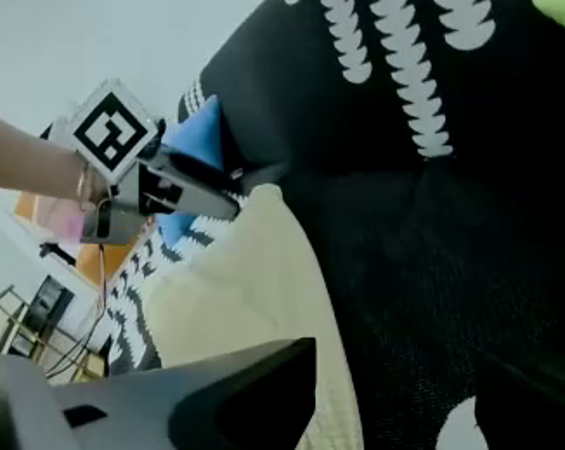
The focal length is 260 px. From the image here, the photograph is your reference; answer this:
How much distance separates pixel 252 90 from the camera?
464mm

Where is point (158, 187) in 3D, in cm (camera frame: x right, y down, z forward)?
(-13.2, -3.7, 28.9)

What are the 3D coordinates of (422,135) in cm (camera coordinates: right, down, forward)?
(14.3, -9.8, 24.3)

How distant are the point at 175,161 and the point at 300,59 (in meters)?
0.204

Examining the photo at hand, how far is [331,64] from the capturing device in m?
0.286

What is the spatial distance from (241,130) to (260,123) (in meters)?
0.095

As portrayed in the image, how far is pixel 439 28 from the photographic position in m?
0.161

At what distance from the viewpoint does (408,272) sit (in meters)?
0.183

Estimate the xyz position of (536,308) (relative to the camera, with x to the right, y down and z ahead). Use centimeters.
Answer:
(13.3, 5.1, 9.4)

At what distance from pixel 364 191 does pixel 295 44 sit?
22.0 centimetres

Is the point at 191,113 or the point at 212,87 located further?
the point at 191,113

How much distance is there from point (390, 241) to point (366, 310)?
7.1cm

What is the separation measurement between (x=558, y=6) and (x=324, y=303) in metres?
0.253

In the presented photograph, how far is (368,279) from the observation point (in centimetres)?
20.9

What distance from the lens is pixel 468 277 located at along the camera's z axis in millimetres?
141

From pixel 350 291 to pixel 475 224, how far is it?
11.7cm

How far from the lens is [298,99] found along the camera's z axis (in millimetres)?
372

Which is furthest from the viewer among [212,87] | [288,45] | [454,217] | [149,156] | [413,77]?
[212,87]

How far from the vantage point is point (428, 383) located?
0.386 ft

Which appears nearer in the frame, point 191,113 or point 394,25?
point 394,25

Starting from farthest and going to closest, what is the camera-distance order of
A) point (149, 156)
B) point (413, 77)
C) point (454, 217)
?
point (149, 156)
point (413, 77)
point (454, 217)

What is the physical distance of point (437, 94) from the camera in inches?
7.82
